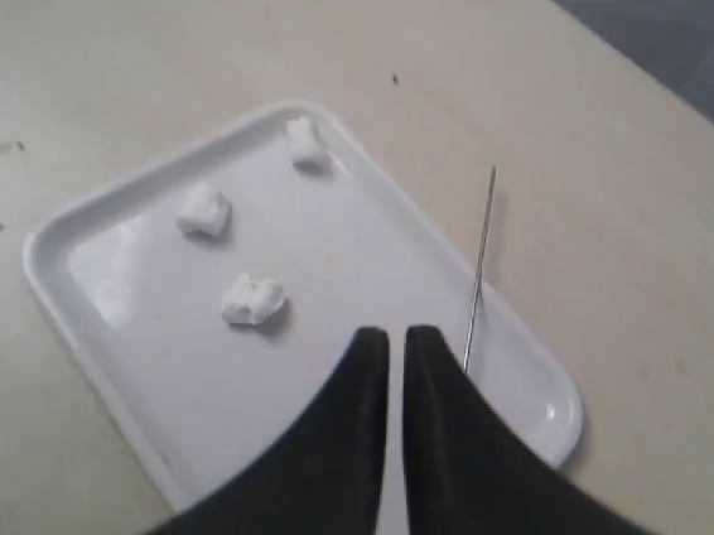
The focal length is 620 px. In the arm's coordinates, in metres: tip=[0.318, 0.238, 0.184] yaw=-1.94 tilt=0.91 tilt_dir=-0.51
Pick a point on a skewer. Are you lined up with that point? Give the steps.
Skewer: pixel (482, 244)
Going straight down, the gripper lands at: (310, 497)
Error right in the image ≈ 0.096 m
Error up in the image ≈ 0.146 m
Image right, in the arm's axes = (cos(yaw), sin(yaw)) = (cos(-1.94), sin(-1.94)) = (-0.361, -0.933)
Image up, in the arm's axes = (-sin(yaw), cos(yaw)) = (0.933, -0.361)
Move = error right · image right + error up · image up = 0.096 · (-0.361, -0.933) + 0.146 · (0.933, -0.361) = (0.102, -0.142) m
Goal = tip + move = (0.318, 0.238) + (0.102, -0.142) = (0.420, 0.096) m
Distance to move = √(0.102² + (-0.142)²) = 0.175 m
Lined up (within 0.02 m)? 0.175 ≥ 0.02, so no
